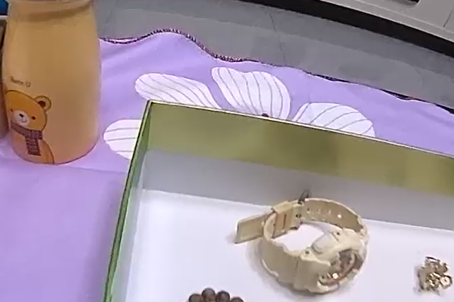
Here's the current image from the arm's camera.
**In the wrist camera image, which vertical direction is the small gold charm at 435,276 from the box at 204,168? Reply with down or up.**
down

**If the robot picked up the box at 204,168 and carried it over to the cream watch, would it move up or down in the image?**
down

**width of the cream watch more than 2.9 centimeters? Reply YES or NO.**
YES

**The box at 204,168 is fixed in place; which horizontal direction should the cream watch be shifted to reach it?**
left

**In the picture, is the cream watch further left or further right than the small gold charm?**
left

